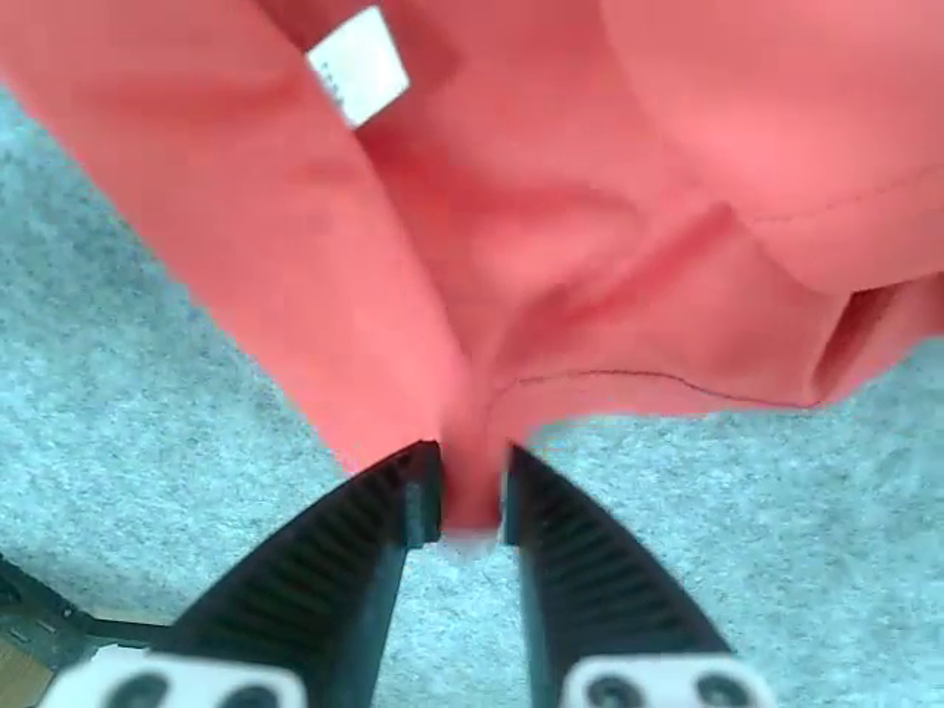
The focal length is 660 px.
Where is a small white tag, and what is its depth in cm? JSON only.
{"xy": [356, 62], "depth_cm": 11.7}
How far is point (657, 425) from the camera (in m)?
0.170
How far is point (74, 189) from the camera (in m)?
0.148
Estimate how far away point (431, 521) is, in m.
0.125
